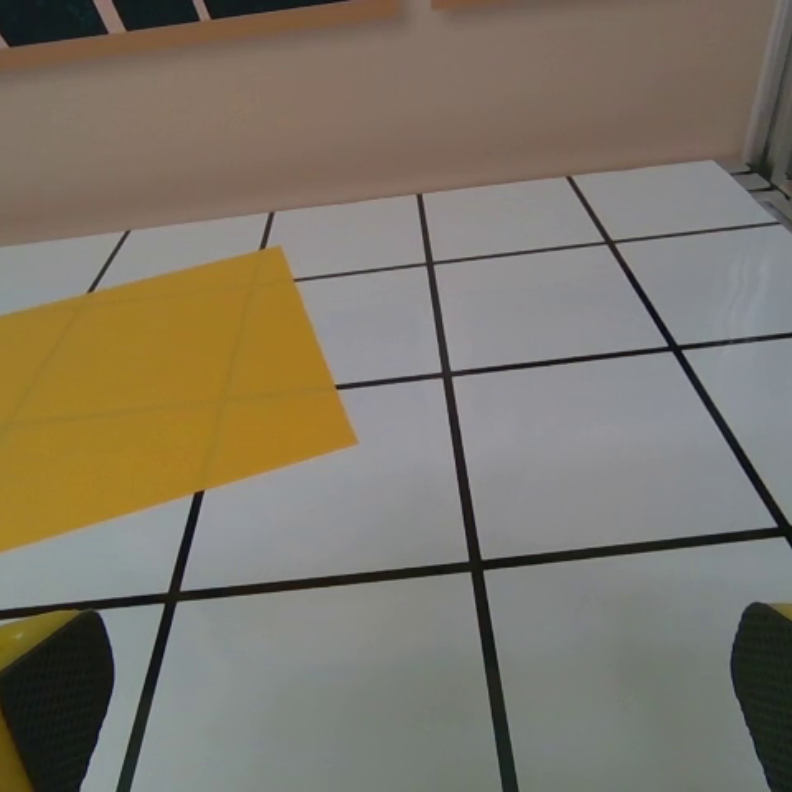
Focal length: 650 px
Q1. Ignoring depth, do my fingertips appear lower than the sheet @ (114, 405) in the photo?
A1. yes

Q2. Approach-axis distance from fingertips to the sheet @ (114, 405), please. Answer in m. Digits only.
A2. 0.197

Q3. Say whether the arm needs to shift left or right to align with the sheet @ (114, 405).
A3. left

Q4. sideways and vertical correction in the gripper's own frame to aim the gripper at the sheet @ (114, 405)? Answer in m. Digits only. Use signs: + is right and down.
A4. [-0.137, 0.061]

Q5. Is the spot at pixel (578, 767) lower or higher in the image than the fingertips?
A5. lower

